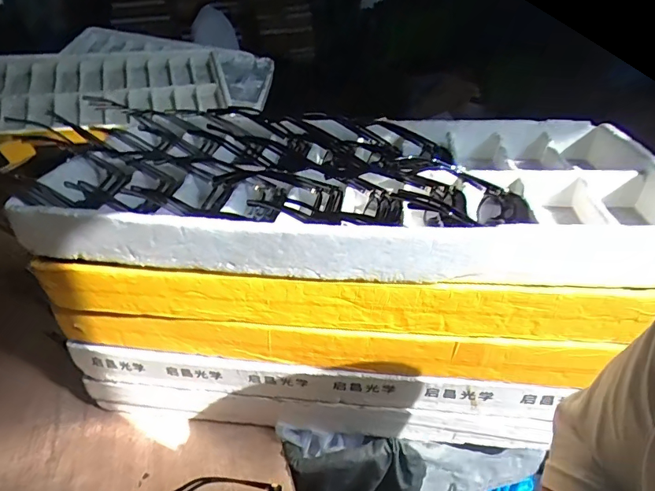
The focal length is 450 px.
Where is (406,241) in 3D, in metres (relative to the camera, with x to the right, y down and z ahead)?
(0.084, -0.004, 0.471)

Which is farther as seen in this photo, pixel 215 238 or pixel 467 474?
pixel 467 474

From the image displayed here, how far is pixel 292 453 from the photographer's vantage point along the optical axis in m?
0.683

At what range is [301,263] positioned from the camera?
510 millimetres

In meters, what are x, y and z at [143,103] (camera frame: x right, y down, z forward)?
(-0.577, -0.446, 1.413)

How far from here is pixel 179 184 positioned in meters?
0.669

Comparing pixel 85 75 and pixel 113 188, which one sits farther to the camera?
pixel 85 75

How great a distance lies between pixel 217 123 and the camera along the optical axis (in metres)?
0.808

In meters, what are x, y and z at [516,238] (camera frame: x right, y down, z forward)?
(0.200, -0.008, 0.468)

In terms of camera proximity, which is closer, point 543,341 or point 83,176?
point 543,341

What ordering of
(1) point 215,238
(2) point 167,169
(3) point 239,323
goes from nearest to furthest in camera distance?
(1) point 215,238, (3) point 239,323, (2) point 167,169

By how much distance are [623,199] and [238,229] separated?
52.6 centimetres

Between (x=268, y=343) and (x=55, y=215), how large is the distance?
300 millimetres

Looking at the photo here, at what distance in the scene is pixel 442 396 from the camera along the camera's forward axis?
0.610 metres

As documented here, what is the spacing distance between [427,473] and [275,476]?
249 millimetres

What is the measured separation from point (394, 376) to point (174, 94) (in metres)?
1.219

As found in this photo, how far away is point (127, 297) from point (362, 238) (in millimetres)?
327

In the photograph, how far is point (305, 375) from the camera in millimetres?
627

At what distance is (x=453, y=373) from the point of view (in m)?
0.577

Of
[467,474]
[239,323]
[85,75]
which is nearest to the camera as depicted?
[239,323]

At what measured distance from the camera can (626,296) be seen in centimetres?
47.9

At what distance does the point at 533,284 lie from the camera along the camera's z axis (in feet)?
1.614

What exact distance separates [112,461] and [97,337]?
0.205 meters
